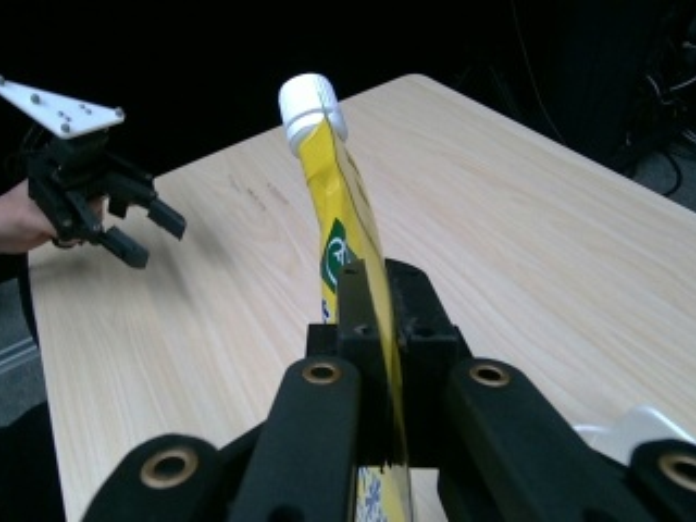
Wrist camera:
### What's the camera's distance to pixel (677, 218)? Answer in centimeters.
approx. 46.6 centimeters

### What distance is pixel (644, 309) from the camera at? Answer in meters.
approx. 0.398 meters

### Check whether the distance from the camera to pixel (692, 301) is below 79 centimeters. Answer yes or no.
yes

